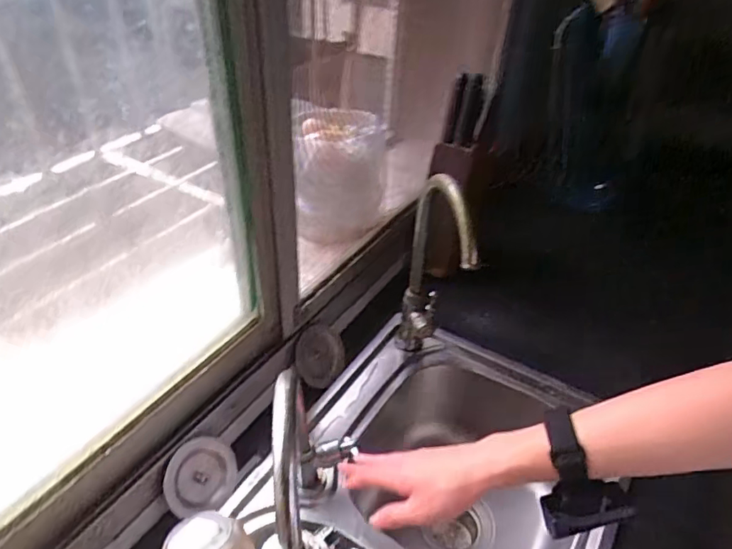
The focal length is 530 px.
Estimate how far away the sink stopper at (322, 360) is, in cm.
75.7
